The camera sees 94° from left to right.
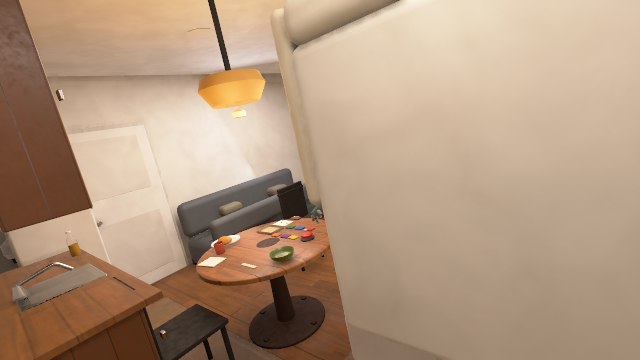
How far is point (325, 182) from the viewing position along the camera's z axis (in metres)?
1.273

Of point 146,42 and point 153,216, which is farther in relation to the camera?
point 153,216

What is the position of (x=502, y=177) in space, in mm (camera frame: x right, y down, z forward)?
(513, -7, 847)

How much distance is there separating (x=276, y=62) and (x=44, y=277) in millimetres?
4003

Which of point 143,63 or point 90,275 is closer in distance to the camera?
point 90,275

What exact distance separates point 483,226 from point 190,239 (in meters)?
4.110

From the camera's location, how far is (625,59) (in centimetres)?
63.9

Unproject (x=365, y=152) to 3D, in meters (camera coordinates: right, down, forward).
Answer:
(0.167, -0.101, 1.108)

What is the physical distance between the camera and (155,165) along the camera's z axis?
4021mm

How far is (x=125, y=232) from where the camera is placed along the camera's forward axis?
12.242 feet

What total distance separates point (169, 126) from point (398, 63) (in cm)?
411.5

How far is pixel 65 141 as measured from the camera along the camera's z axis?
1313 mm

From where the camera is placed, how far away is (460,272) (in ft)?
3.288

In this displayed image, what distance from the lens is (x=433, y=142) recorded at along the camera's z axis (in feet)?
3.089

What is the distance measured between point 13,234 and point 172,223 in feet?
5.663

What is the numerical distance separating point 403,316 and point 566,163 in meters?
0.794

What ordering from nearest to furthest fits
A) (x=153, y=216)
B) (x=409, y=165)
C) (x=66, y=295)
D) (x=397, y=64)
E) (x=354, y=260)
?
1. (x=397, y=64)
2. (x=409, y=165)
3. (x=354, y=260)
4. (x=66, y=295)
5. (x=153, y=216)

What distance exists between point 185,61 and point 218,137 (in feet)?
4.334

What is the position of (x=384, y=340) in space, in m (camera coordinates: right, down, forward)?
(0.311, 0.774, 1.452)

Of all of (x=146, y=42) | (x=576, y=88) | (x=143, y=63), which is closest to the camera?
(x=576, y=88)

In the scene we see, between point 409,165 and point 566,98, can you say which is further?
point 409,165

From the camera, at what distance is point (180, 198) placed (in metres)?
4.361

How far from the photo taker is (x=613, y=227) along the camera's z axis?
726mm
